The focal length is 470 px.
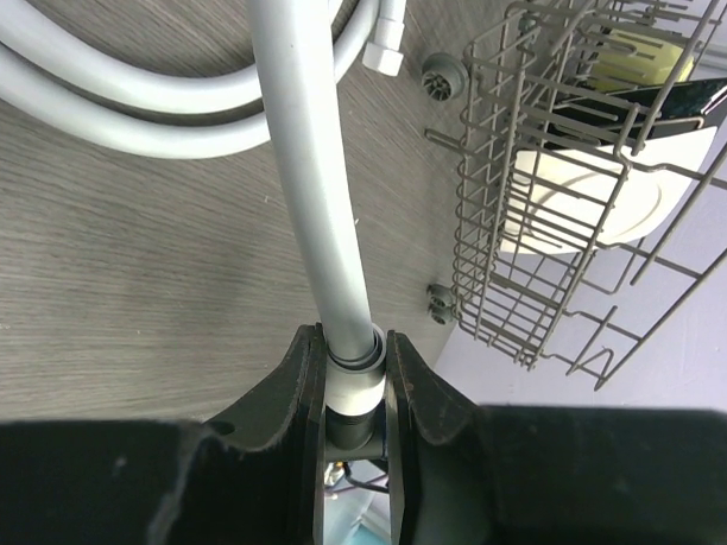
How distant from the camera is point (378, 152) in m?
0.362

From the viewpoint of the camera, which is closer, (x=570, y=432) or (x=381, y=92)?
(x=570, y=432)

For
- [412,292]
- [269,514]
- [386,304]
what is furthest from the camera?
[412,292]

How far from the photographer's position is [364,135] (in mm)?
334

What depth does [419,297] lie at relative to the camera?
60.8 cm

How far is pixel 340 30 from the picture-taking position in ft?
0.873

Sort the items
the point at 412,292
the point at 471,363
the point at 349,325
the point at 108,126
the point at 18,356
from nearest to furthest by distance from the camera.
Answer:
the point at 349,325
the point at 108,126
the point at 18,356
the point at 412,292
the point at 471,363

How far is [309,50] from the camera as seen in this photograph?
0.263 feet

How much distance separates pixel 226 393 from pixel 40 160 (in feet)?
0.688

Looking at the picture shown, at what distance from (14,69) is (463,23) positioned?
34.0 centimetres

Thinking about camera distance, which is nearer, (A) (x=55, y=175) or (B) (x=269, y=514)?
(B) (x=269, y=514)

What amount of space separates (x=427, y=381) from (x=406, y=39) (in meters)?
0.297

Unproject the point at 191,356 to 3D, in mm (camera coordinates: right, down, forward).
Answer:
(-105, 52, 286)

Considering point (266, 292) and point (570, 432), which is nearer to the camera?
point (570, 432)

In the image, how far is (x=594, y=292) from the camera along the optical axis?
2.632ft

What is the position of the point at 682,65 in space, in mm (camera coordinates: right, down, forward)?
(181, -117, 260)

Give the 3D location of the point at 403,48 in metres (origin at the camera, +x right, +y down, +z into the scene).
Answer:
(0.028, -0.157, 0.327)

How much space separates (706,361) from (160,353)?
0.810 meters

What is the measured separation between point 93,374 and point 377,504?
79.4 centimetres

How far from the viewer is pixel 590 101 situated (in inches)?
21.07

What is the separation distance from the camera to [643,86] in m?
0.556

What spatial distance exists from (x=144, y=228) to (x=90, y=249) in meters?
0.026

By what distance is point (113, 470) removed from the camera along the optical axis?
3.1cm
